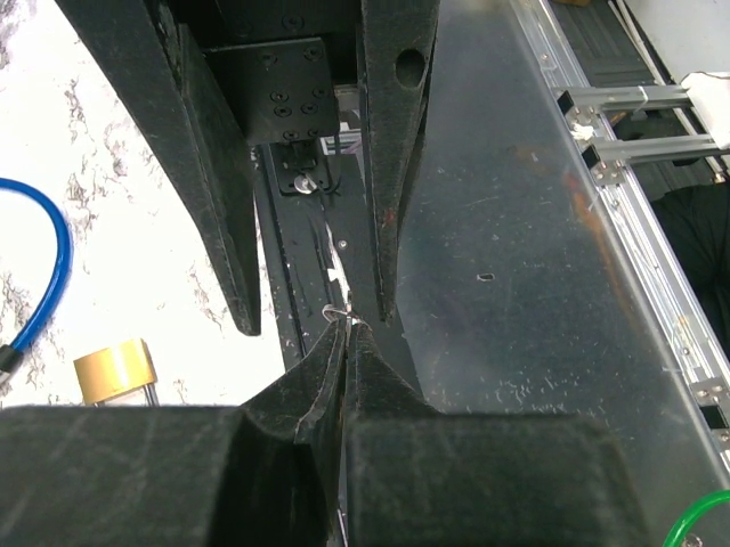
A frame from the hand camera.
Tell me the distance from the camera to the surface at (317, 417). A rough figure will do. Reply in plain English. Answer: 74 millimeters.
As seen in the photo, which lies farther from the camera: the surface at (690, 158) or the surface at (106, 150)? Reply in plain English. Answer: The surface at (690, 158), by depth.
Which of these two is further from the camera: the surface at (127, 171), the surface at (180, 117)? Reply in plain English. Answer: The surface at (127, 171) is the farther one.
In terms of depth, which comes first from the camera: the surface at (341, 194) or the surface at (627, 31)? Reply in plain English. Answer: The surface at (341, 194), I think.
In three-dimensional space, how far apart are the surface at (341, 194) and the surface at (127, 171)? A rough figure will do. Reply in plain English. Answer: Best guess: 269 millimeters.
